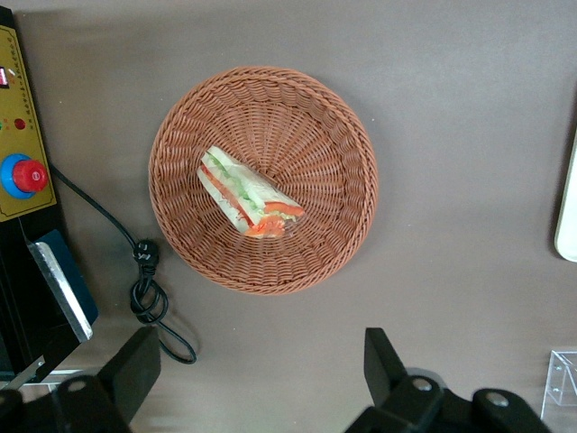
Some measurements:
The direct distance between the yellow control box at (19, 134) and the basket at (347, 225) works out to 0.435 m.
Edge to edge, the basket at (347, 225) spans 0.291 m.
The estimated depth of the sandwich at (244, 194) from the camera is 0.395 m.
